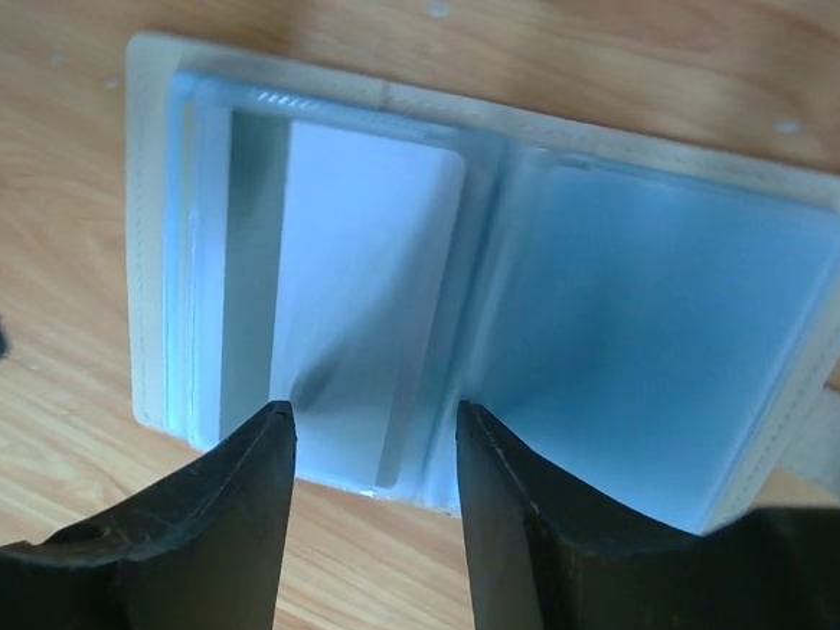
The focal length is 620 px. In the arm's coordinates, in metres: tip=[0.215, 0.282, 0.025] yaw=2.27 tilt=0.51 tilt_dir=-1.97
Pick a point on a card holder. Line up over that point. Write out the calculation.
Card holder: pixel (412, 248)
Spot straight below the gripper: (358, 401)
Gap right in the image: about 0.014 m
Gap up in the image: about 0.040 m
Image right, in the arm's axes = (cos(yaw), sin(yaw)) = (cos(2.27), sin(2.27)) = (-0.644, 0.765)
Image up, in the arm's axes = (-sin(yaw), cos(yaw)) = (-0.765, -0.644)
Move = gap right * image right + gap up * image up = 0.014 * (-0.644, 0.765) + 0.040 * (-0.765, -0.644) = (-0.040, -0.015) m
Target = tip + move = (0.215, 0.282) + (-0.040, -0.015) = (0.175, 0.267) m
Length of the move = sqrt((-0.040)^2 + (-0.015)^2) = 0.043 m
Lined up to begin with (within 0.02 m)? 0.043 >= 0.02, so no
